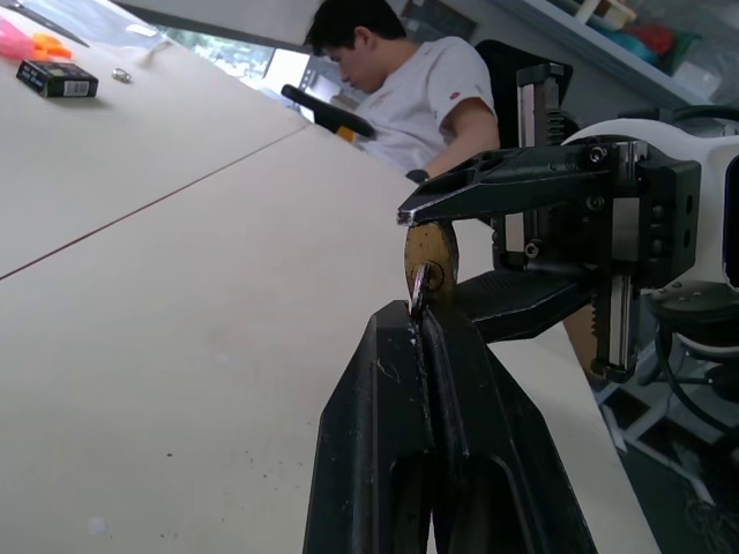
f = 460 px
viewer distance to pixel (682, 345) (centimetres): 29.0
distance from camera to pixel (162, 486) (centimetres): 16.6
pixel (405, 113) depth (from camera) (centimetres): 97.0
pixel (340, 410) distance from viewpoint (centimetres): 6.6
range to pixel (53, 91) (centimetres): 35.2
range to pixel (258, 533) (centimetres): 16.7
